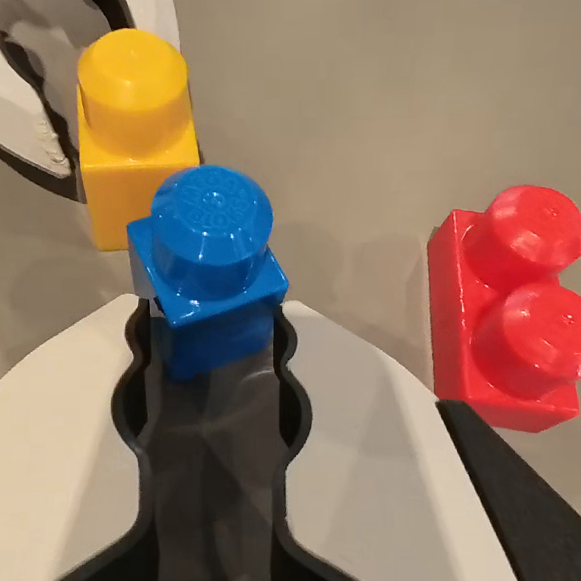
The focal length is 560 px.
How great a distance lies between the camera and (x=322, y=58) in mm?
238

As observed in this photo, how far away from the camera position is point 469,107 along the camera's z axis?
24.0 cm

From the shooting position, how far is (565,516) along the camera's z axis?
0.076 metres

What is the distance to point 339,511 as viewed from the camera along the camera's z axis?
7.2 centimetres

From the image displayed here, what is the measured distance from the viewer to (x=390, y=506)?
2.92 inches

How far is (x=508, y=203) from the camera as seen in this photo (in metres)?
0.165

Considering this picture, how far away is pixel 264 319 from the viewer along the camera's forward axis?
0.147 meters

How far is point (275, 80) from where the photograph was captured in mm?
227

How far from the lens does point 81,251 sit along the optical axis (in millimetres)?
174
